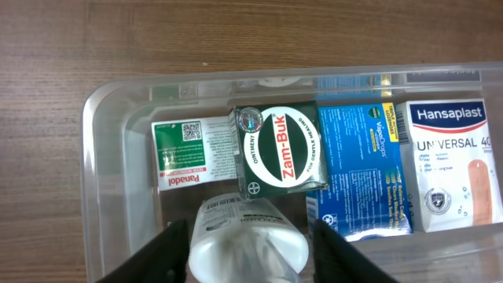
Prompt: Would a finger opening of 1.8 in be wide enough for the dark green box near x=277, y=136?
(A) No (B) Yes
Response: A

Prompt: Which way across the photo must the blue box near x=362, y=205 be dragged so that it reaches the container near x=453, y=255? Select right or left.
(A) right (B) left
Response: A

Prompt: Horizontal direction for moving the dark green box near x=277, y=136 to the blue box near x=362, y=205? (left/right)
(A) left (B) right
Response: B

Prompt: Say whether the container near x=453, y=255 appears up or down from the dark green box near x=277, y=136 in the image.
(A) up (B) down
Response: B

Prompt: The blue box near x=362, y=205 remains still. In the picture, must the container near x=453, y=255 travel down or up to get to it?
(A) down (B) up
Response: B

